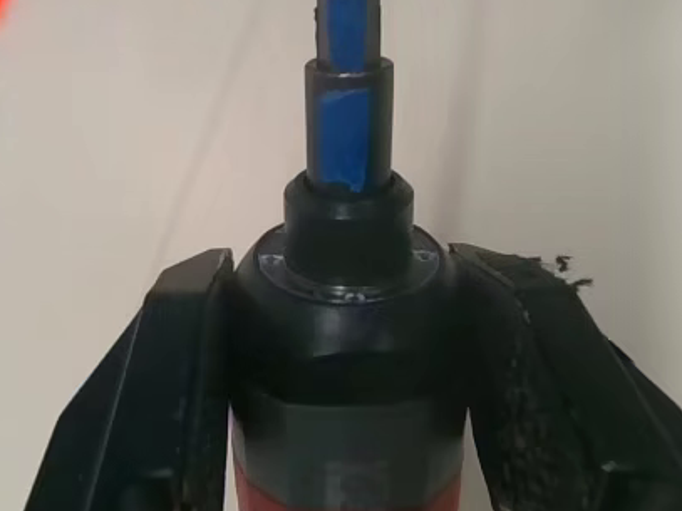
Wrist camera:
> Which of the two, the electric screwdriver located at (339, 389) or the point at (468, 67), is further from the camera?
The point at (468, 67)
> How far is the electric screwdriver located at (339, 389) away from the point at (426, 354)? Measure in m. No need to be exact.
0.01 metres
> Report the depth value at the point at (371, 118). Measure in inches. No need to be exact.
3 inches
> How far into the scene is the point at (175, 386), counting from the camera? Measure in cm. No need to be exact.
7 centimetres
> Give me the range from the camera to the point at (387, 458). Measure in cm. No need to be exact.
8 centimetres
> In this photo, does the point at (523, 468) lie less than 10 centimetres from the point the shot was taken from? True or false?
True
